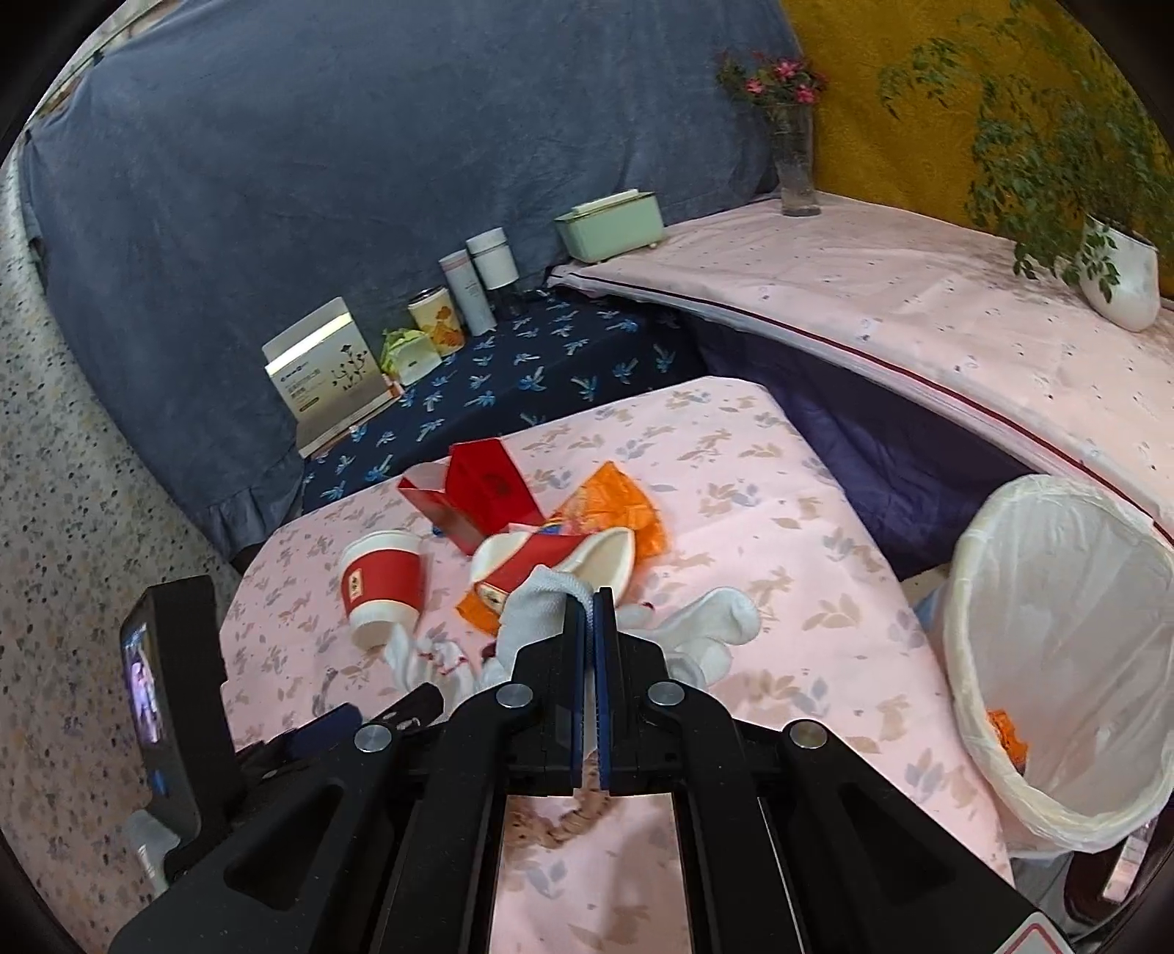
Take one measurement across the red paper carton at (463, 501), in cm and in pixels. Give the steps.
Real size ≈ 7.7 cm
Edge pixels: (429, 520), (519, 473)
Apparent size = √((519 − 429)² + (520 − 473)²) = 102 px
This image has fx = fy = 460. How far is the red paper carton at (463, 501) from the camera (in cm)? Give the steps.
Depth = focal length × real size / apparent size = 460 × 7.7 / 102 = 34.7 cm
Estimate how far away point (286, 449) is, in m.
0.819
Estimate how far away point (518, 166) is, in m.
0.771
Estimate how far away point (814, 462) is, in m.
0.329
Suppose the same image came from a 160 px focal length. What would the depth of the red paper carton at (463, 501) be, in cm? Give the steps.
Depth = focal length × real size / apparent size = 160 × 7.7 / 102 = 12.1 cm
